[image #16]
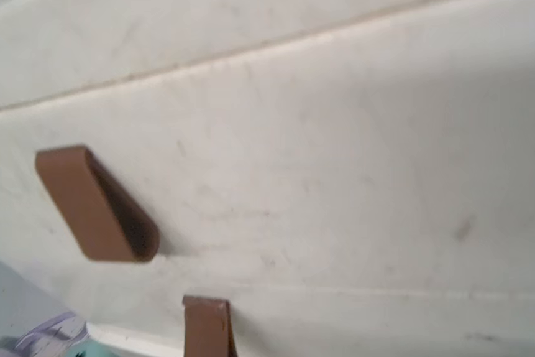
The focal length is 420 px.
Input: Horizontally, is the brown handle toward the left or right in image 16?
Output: Left
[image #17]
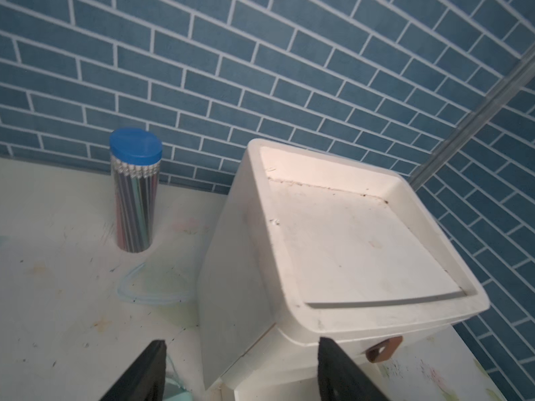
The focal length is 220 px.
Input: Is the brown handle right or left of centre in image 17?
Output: Right
